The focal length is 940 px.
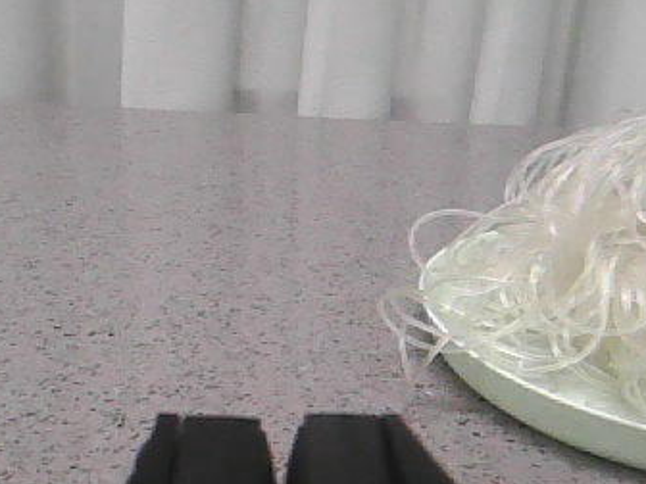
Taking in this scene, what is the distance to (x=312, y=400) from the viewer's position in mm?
314

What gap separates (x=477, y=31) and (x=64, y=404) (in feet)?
1.622

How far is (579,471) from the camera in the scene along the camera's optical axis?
285mm

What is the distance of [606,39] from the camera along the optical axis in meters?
0.718

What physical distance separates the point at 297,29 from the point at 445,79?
0.119 meters

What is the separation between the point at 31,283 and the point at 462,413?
18.7 cm

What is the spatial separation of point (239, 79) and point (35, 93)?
155mm

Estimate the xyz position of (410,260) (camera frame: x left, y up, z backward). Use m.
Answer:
(-0.041, -0.009, -0.442)

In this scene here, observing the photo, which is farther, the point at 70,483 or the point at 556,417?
the point at 556,417

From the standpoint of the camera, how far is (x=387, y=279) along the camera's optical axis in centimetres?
41.8

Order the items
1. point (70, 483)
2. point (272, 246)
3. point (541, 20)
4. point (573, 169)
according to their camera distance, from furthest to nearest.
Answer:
point (541, 20), point (272, 246), point (573, 169), point (70, 483)

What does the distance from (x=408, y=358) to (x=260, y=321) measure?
0.200 ft

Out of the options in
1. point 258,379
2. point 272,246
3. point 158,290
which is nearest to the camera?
point 258,379

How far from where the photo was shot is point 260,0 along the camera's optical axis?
0.707 m

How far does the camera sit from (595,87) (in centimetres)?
73.1

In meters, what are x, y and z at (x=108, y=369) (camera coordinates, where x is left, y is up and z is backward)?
(0.075, -0.044, -0.324)

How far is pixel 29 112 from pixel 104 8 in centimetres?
10.2

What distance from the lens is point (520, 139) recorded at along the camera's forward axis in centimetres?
67.8

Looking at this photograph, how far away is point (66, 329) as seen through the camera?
13.80 inches

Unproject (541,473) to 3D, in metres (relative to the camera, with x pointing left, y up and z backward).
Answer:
(-0.065, -0.069, -0.283)

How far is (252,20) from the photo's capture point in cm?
71.1

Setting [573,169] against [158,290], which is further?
[158,290]

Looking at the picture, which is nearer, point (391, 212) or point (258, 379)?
point (258, 379)
